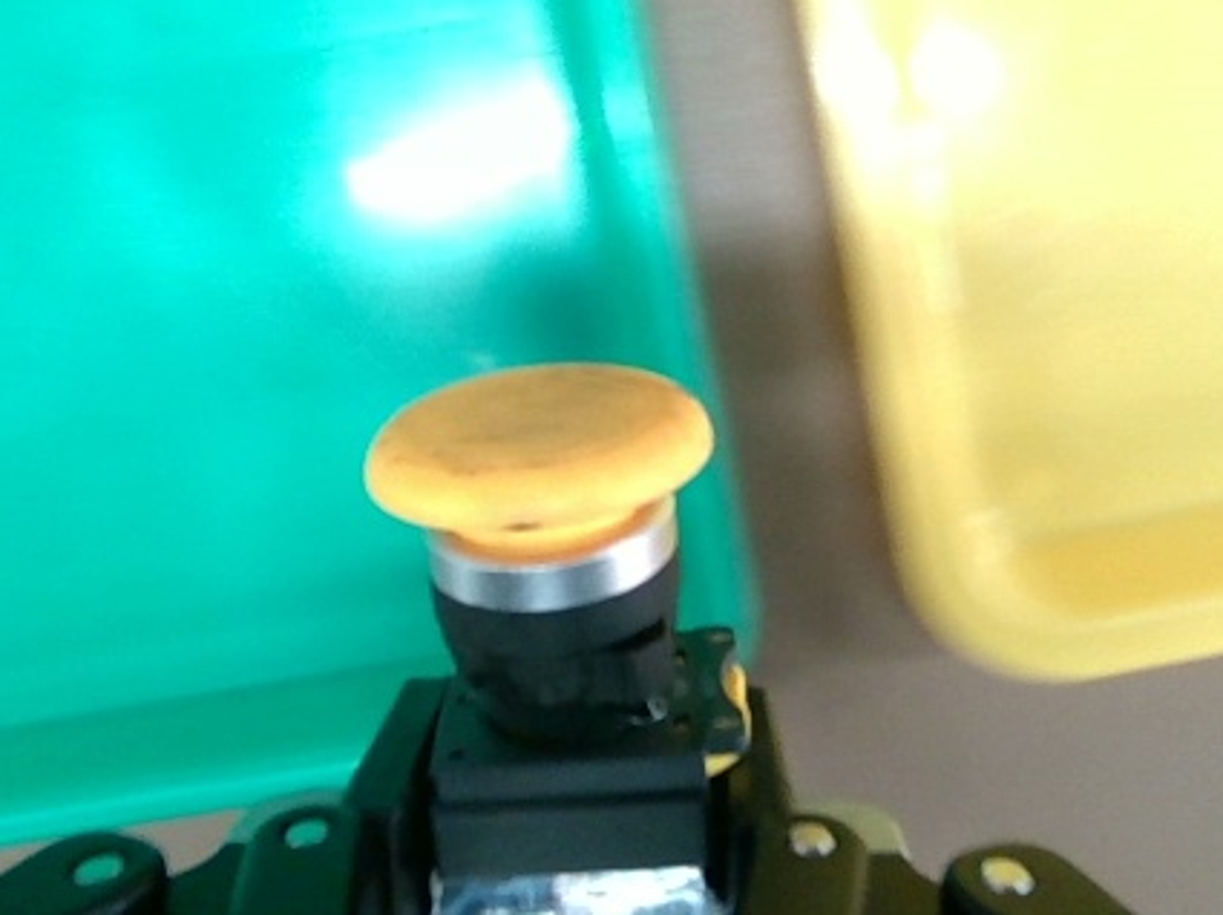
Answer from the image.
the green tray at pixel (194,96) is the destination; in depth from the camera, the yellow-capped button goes farther
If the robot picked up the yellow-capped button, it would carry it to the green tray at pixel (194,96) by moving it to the left in the frame.
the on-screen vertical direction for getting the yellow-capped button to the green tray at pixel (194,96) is up
